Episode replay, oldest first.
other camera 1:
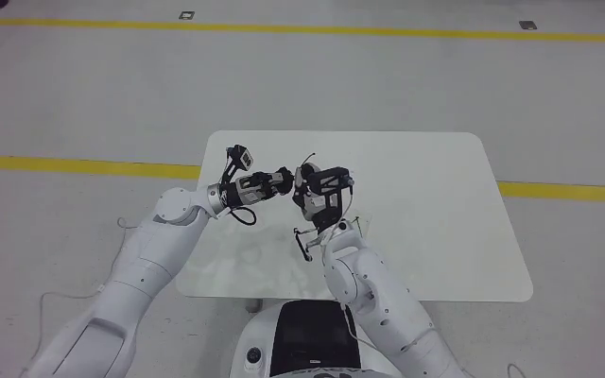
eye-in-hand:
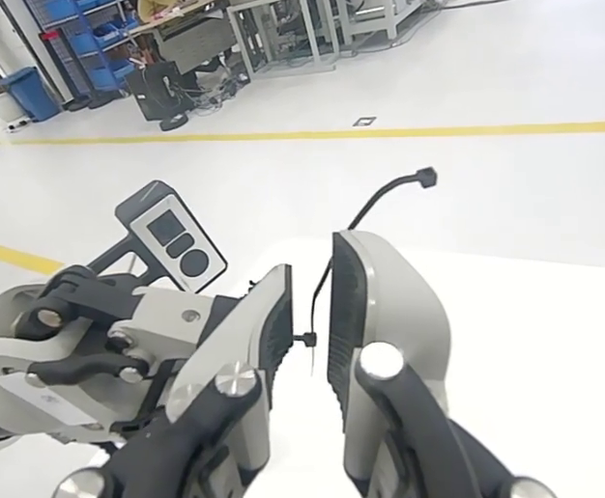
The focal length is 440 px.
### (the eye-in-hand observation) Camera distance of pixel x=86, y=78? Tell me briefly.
4.90 metres.

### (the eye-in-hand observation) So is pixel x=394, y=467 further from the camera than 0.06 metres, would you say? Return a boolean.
True

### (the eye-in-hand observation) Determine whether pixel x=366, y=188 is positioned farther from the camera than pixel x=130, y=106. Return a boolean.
False

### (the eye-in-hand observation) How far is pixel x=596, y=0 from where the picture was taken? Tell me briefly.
Close to 3.20 metres.

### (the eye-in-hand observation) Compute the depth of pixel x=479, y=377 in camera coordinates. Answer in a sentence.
That's 0.42 metres.

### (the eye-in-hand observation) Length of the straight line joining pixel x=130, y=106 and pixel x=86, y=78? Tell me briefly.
~0.82 metres

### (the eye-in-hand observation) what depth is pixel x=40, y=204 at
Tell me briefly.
Somewhere near 3.06 metres.

